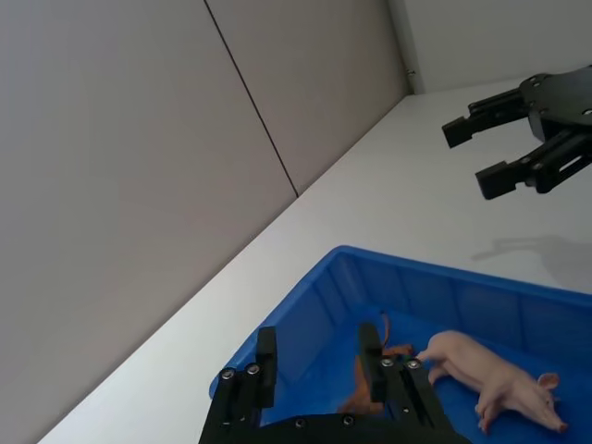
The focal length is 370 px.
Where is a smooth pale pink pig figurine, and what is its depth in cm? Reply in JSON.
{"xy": [506, 388], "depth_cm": 23.3}
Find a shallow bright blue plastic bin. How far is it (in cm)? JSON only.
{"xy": [537, 326], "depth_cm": 24.4}
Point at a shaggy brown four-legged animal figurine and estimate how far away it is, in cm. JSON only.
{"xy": [358, 404], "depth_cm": 25.6}
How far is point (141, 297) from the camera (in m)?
0.483
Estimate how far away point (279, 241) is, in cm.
54.7
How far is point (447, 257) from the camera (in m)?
0.387
